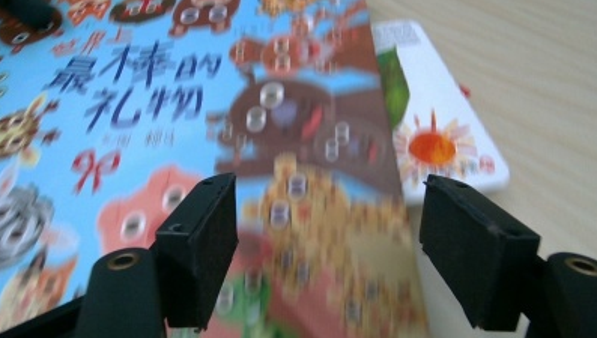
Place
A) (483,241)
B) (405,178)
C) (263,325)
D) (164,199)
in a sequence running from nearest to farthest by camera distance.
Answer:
(483,241)
(263,325)
(164,199)
(405,178)

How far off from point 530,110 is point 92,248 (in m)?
0.238

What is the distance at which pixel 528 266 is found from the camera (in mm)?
64

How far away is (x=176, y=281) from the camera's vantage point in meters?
0.064

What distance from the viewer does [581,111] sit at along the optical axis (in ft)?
0.634

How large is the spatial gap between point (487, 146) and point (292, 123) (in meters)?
0.094

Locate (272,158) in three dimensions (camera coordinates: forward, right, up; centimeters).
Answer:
(13.6, -1.1, 0.4)

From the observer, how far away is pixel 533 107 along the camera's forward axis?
0.197 meters

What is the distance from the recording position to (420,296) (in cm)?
10.9

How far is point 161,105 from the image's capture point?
164mm

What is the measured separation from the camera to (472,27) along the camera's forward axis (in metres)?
0.241

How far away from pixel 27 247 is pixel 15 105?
89 mm

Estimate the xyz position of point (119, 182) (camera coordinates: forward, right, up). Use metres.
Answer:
(0.140, -0.077, -0.006)

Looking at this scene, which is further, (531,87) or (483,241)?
(531,87)

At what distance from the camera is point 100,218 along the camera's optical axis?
131mm

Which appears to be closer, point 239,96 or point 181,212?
point 181,212

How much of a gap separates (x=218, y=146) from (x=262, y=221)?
50mm

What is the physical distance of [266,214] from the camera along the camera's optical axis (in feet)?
0.381

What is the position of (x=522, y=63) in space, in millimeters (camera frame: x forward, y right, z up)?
(217, 149, 70)

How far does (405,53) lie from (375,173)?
98mm

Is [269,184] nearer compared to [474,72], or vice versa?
[269,184]

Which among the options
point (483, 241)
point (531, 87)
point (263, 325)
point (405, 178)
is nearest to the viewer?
point (483, 241)

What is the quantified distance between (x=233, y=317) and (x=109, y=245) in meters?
0.055
